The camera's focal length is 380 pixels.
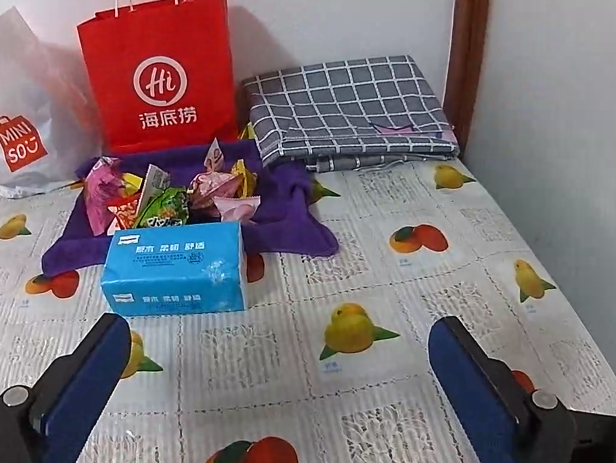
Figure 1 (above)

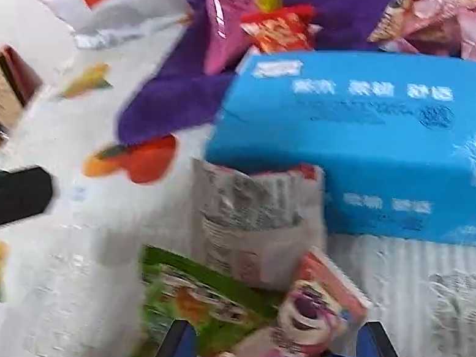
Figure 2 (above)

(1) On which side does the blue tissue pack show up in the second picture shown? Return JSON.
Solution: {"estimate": "right"}
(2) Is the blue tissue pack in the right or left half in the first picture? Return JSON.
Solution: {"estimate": "left"}
